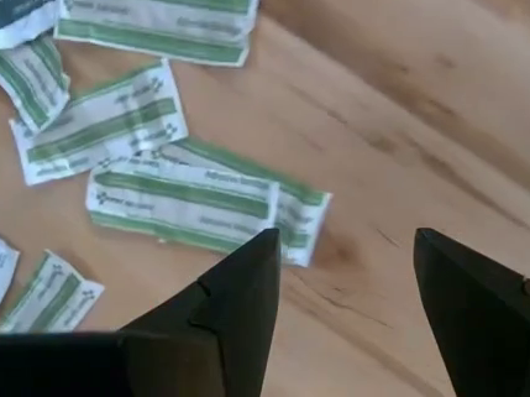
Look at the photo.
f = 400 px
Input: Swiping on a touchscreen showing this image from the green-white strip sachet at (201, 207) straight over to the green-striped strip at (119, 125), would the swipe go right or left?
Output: left
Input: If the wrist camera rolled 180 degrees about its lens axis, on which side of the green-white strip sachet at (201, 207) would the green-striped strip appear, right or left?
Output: right
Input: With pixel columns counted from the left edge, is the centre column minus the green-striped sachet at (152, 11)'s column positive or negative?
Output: positive
